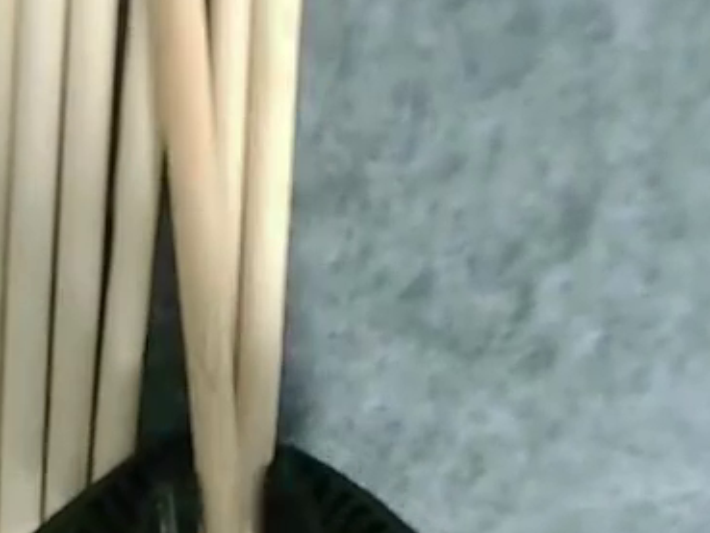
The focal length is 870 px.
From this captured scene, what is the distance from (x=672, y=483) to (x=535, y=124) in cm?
6.5

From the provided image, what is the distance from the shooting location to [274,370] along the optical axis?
13.0cm

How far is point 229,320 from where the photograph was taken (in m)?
0.124

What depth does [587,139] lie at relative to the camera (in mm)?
136

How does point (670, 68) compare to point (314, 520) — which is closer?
point (314, 520)

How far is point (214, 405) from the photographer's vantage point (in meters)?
0.122

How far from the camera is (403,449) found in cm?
14.5

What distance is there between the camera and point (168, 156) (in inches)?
4.67

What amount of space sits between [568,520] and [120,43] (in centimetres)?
10.6

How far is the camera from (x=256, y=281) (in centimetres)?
12.5

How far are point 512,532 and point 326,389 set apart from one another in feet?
0.135

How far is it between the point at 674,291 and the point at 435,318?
0.124 feet

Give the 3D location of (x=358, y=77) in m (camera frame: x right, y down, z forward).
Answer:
(0.000, -0.028, 0.132)

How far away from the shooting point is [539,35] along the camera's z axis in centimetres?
13.2

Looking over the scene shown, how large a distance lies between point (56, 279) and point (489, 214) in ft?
0.218

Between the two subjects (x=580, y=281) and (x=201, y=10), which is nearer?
(x=201, y=10)

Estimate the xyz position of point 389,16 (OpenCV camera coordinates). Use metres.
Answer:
(0.005, -0.037, 0.130)

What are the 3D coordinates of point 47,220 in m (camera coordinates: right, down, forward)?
(-0.043, -0.007, 0.120)

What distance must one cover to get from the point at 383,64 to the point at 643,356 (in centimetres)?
6.3

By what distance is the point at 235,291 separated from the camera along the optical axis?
0.125 metres

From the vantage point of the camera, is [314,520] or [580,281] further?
[580,281]
